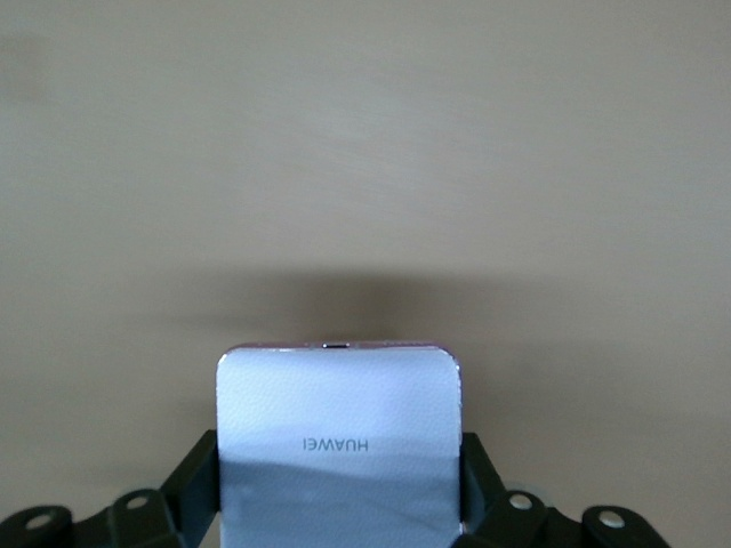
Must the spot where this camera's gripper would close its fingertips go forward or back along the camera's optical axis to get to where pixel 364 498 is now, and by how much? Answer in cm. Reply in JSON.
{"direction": "back", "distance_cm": 3.2}

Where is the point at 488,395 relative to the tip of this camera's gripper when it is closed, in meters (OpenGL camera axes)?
(0.072, 0.002, -0.063)

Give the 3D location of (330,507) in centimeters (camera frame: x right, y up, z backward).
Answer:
(-1.2, -6.9, -13.2)

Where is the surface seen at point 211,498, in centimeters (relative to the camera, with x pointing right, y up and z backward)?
(-4.9, -6.8, -13.6)

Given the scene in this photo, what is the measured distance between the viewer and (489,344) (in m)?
0.22

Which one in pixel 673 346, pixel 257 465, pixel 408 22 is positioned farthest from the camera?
pixel 673 346

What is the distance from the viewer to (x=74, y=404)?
0.746ft

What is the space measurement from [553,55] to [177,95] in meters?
0.18

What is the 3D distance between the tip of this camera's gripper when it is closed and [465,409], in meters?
0.09

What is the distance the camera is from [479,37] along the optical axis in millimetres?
203

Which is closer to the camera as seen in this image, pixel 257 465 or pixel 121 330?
pixel 257 465

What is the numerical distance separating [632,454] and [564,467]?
0.118ft

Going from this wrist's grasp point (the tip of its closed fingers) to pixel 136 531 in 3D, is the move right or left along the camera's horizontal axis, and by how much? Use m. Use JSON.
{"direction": "left", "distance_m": 0.041}

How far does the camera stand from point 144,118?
8.19 inches

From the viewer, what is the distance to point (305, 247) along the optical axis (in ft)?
0.71

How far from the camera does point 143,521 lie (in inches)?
3.98

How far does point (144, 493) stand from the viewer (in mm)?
111

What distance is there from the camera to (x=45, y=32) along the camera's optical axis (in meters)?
0.20

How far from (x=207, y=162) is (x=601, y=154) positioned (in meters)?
0.19

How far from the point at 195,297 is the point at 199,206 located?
0.148 feet

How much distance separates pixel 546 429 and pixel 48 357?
10.21 inches

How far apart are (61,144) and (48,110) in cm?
1.6

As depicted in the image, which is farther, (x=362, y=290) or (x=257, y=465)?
(x=362, y=290)

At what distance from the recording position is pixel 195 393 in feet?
0.74

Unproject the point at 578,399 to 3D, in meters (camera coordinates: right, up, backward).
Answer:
(0.108, -0.062, -0.228)

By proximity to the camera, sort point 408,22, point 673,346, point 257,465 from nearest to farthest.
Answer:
point 257,465 < point 408,22 < point 673,346
